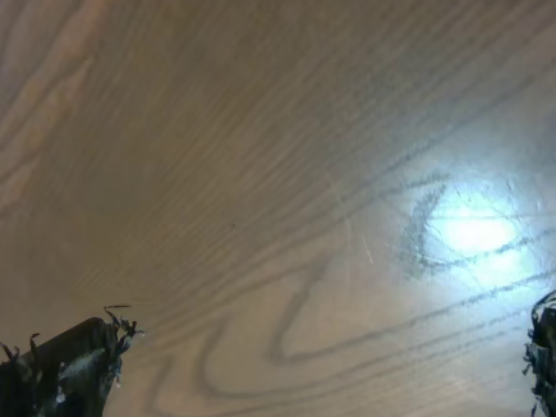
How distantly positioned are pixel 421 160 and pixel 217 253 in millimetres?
151

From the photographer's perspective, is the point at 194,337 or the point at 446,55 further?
the point at 194,337

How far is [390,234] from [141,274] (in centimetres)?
20.0

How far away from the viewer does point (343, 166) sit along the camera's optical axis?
0.219m

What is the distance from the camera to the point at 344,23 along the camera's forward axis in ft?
0.610

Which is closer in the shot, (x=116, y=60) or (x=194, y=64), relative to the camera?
(x=194, y=64)

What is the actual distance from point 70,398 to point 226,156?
176mm

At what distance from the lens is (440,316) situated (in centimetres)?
23.7

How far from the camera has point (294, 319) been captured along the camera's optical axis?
285 mm

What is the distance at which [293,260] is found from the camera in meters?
0.262

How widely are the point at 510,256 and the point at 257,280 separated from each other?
15.6 cm

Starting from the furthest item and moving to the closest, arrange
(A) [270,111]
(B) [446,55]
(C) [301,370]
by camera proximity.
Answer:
(C) [301,370], (A) [270,111], (B) [446,55]

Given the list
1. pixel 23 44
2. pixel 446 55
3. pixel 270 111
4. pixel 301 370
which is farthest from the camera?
pixel 301 370

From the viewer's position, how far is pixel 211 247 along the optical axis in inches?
11.25

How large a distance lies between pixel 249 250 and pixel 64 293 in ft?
0.696

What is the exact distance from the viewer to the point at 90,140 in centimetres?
28.5

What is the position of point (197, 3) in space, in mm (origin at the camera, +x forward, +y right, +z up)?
(211, -40, 103)

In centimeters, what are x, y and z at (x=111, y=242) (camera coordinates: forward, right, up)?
(32.6, -12.5, -2.6)

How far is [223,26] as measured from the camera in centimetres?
21.1

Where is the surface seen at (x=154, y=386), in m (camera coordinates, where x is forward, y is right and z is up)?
(0.401, -0.116, -0.168)

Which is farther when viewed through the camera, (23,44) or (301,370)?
(301,370)

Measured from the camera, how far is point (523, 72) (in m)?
0.164

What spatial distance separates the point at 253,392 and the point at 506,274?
22.7 cm
